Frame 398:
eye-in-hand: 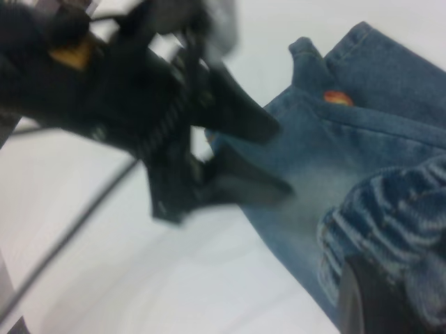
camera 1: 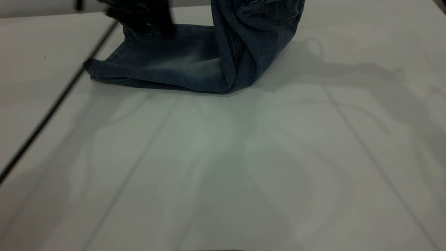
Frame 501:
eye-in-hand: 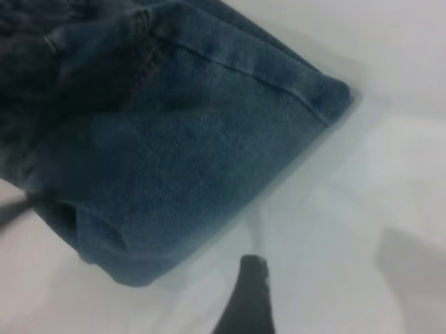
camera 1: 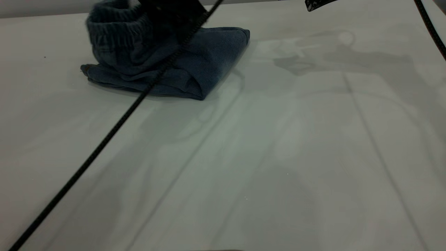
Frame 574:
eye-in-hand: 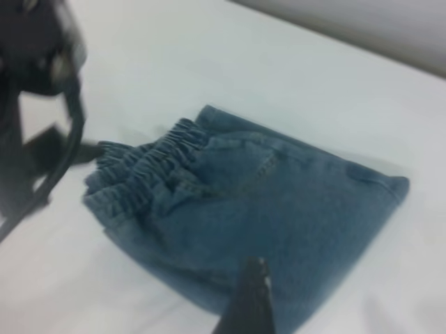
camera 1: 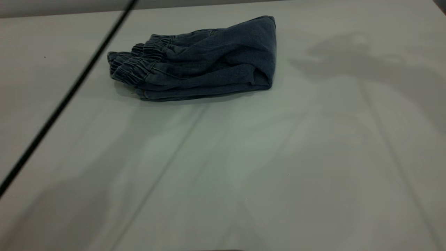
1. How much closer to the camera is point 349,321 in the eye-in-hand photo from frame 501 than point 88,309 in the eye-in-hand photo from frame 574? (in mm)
259 mm
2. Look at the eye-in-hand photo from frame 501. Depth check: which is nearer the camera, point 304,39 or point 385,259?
Point 385,259
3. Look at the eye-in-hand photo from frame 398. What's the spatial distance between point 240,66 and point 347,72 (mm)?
159 mm
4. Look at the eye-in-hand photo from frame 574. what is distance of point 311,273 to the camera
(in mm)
431 mm
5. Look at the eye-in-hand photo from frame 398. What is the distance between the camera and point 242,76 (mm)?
532 mm
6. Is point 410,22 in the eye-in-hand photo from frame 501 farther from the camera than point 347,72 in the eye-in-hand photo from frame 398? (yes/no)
No
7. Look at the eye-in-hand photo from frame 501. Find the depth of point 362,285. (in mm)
249 mm
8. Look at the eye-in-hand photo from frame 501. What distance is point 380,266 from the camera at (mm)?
245 mm
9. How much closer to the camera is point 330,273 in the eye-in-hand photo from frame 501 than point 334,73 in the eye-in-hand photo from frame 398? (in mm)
172 mm
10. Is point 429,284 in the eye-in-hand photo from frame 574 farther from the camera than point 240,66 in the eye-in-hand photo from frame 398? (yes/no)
No
